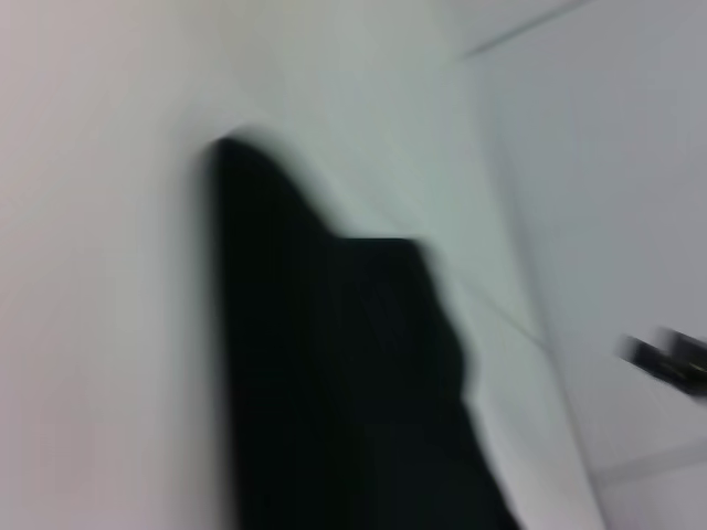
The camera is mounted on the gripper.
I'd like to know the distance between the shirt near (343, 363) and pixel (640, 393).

About 67.0 cm.

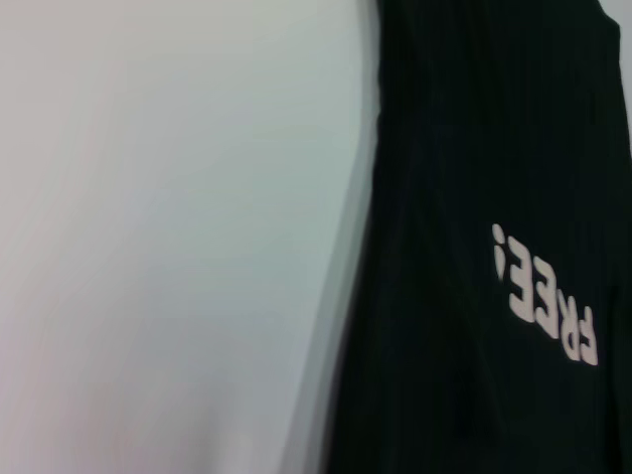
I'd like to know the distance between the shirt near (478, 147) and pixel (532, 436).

About 18.1 cm.

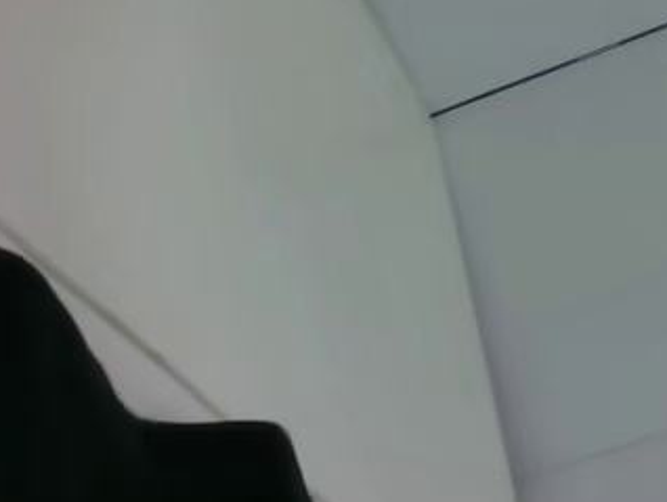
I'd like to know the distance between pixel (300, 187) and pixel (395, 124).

About 33.3 cm.

